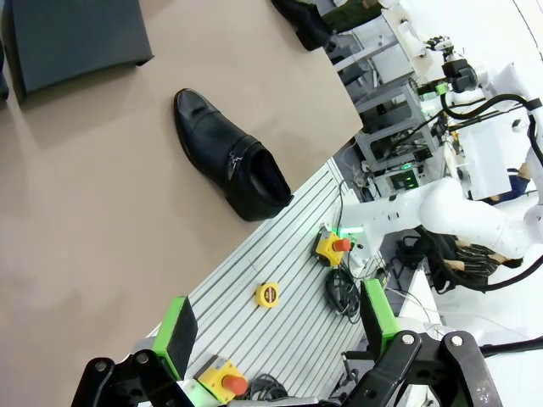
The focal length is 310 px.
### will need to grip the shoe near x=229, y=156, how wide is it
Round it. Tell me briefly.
Around 10 centimetres across.

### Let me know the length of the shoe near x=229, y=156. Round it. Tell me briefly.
Approximately 27 centimetres.

